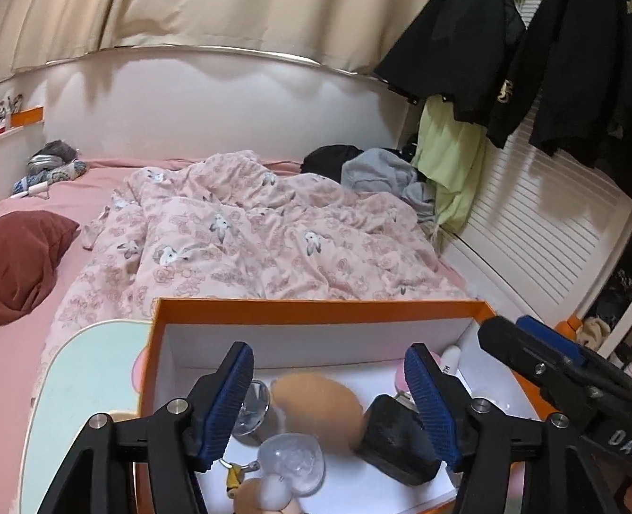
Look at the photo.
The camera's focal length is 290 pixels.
Estimate depth: the point at 173,115. Use cm. ~109.2 cm
Give the 3D distance separating the point at 470,223 and the point at 516,205. Use cm. ~22.1 cm
Compute the depth difference, the point at 527,223 minus the point at 164,240. Use cm. ~26.3 cm
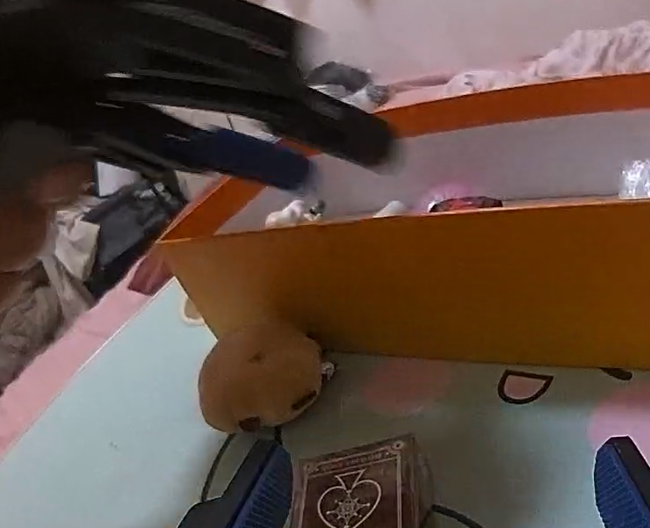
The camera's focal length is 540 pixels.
Estimate depth: the point at 152,491. Use cm. ~21.5 cm
Give the 3D distance separating the point at 403,307 and the point at 229,32. Use cm. ~11.5 cm
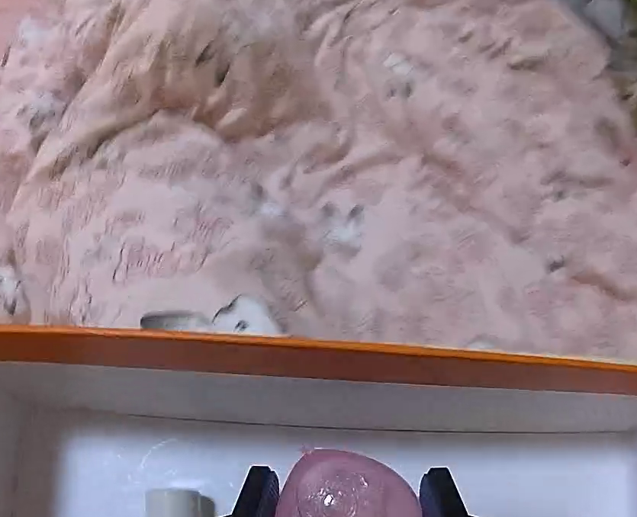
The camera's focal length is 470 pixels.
Estimate depth: the point at 399,444. Use cm. ~14.7 cm
Give the 3D distance separating the point at 320,228 and the point at 56,411. Use cm. ~37.9 cm
